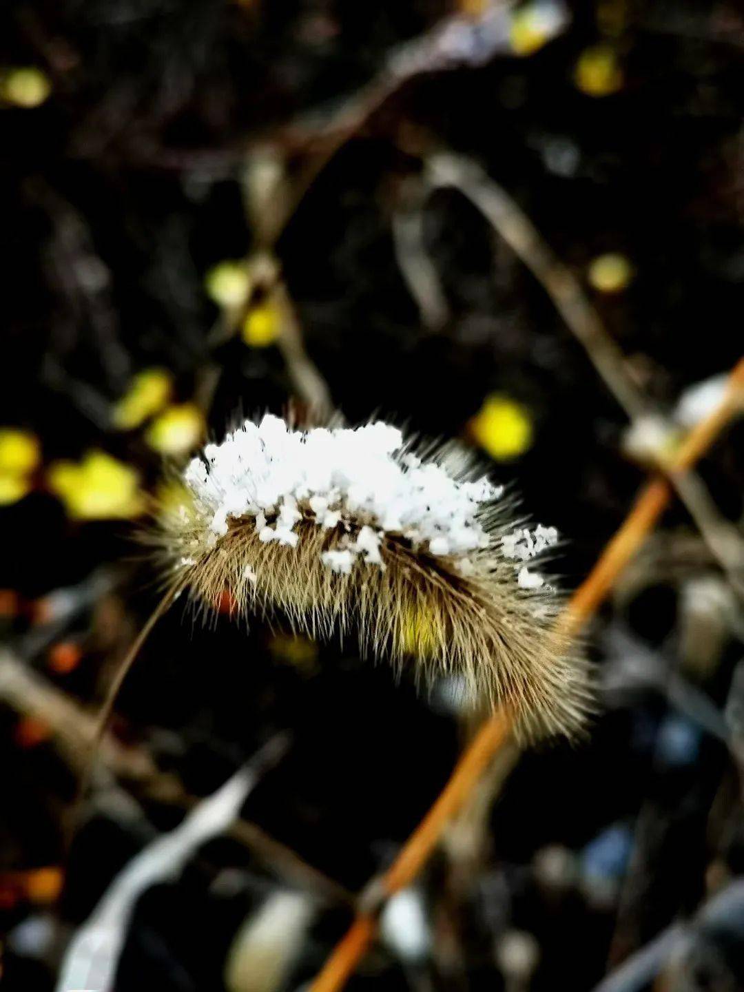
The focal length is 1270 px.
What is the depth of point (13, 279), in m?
0.22
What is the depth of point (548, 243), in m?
0.23
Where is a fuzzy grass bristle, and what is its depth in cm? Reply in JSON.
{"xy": [378, 559], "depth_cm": 11.1}
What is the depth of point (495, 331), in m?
0.22
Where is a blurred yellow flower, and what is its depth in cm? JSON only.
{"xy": [96, 487], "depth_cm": 20.7}
